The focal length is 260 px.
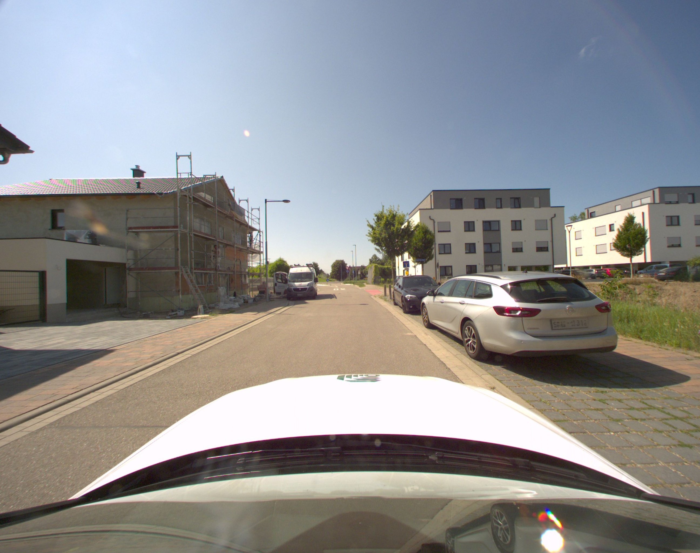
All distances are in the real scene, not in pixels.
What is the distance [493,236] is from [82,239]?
3806 cm

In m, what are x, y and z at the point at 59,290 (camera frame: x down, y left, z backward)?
(0.57, 11.39, -10.11)

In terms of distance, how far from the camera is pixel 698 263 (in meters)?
23.9

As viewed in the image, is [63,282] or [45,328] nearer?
[45,328]

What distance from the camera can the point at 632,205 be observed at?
38438 mm

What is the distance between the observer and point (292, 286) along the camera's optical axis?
18.7 m

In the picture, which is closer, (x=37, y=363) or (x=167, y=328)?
(x=37, y=363)

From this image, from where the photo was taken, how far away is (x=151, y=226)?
13.8 metres

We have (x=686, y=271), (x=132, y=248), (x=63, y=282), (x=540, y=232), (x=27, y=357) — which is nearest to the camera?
(x=27, y=357)

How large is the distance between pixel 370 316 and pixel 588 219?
2062 inches

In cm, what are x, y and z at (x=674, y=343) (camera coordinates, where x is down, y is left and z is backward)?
(120, -566, -465)

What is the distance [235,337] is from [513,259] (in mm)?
36376

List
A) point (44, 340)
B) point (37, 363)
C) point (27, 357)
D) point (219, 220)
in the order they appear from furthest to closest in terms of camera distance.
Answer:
point (219, 220) → point (44, 340) → point (27, 357) → point (37, 363)

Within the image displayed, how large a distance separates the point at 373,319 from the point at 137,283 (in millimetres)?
12868

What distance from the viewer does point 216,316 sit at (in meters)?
10.4

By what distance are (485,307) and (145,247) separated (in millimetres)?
16326

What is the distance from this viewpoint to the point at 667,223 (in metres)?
35.1

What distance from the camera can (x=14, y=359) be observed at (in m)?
4.99

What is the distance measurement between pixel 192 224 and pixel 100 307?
621cm

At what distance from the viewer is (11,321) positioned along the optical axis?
9.64 meters

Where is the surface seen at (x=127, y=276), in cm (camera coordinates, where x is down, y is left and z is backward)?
(9, 1129, -1301)

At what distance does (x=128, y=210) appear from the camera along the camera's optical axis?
13.5 metres

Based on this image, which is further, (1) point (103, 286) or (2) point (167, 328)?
(1) point (103, 286)
